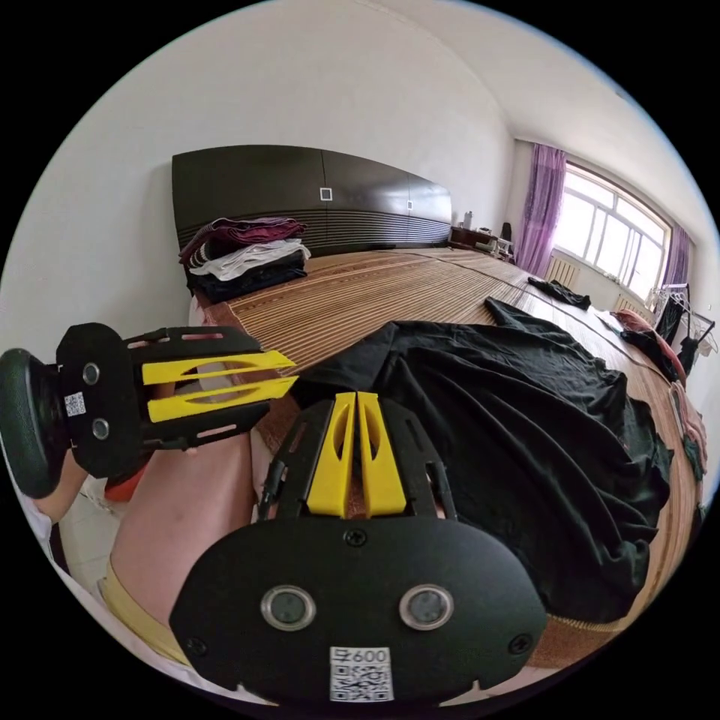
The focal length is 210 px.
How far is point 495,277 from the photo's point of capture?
0.961 metres

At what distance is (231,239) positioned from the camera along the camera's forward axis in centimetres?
48.6

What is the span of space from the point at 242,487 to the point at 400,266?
38.16 inches

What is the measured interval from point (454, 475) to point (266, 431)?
0.236m

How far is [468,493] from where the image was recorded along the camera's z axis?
197mm

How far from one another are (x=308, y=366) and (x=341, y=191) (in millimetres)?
1345

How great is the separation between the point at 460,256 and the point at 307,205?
1184 millimetres

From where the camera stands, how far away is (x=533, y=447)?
0.223 meters

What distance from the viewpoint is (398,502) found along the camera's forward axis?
58 mm

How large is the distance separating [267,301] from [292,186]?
2.972 feet

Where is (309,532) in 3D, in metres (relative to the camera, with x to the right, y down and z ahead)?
(-0.013, 0.043, 0.045)

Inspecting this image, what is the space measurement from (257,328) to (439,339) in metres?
0.397

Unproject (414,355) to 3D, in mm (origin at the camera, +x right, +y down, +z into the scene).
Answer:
(97, -24, 366)

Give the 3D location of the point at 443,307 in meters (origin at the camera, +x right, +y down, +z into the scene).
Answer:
(0.244, -0.178, 0.572)

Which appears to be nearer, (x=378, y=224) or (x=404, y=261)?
(x=404, y=261)

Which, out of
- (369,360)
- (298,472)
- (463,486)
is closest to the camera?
(298,472)

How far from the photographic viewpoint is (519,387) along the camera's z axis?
0.293 meters

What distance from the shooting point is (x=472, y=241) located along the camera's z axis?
2.090 metres

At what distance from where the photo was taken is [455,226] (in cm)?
222.0

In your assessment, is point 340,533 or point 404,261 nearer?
point 340,533

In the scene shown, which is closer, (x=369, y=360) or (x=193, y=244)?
(x=369, y=360)

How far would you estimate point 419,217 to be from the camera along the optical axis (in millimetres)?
1612

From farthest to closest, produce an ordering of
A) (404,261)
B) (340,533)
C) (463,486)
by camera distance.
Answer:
(404,261) → (463,486) → (340,533)
